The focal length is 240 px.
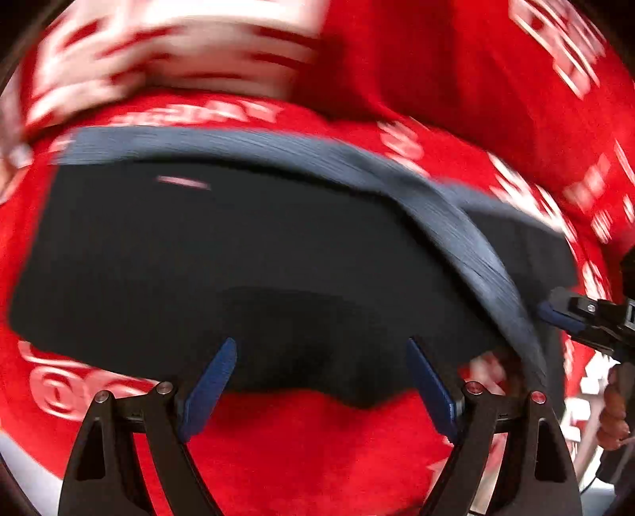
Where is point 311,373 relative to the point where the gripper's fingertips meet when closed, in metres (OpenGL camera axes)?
(-0.004, -0.028, -0.010)

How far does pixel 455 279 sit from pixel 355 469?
17.2 centimetres

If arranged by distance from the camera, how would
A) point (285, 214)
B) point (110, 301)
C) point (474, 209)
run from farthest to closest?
point (474, 209) → point (285, 214) → point (110, 301)

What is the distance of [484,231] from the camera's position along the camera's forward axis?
21.7cm

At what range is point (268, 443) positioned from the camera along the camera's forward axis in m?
0.12

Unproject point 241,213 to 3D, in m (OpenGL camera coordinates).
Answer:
(-0.052, 0.038, -0.155)

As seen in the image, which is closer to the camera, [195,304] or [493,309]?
[195,304]

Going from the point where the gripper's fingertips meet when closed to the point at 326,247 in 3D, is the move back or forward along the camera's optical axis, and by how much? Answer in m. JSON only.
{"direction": "forward", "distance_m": 0.038}

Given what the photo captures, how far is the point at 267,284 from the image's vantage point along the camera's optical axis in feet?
0.49

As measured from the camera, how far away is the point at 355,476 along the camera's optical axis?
124 millimetres

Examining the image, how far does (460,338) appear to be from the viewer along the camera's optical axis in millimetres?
178

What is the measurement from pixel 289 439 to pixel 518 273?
28.5 centimetres

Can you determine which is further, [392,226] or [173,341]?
[392,226]

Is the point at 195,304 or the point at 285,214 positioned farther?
the point at 285,214

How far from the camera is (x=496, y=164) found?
0.967ft

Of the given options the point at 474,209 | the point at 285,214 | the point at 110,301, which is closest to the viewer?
the point at 110,301

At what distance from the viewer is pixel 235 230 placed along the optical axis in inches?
5.94

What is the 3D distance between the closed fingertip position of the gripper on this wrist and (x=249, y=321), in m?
0.04

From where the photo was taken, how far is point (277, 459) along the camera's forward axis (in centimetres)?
11.6

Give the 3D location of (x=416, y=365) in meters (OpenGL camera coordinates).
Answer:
(0.042, -0.041, -0.093)

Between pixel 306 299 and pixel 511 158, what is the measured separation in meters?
0.45

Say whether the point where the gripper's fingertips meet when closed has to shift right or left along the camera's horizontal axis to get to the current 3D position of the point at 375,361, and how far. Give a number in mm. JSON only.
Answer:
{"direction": "right", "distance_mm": 39}

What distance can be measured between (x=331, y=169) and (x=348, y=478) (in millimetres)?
234

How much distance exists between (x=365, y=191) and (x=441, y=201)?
68mm

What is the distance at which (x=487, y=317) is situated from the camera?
190 mm

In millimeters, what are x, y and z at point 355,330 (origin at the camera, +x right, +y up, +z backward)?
(24, -40, -158)

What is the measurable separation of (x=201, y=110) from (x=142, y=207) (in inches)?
5.02
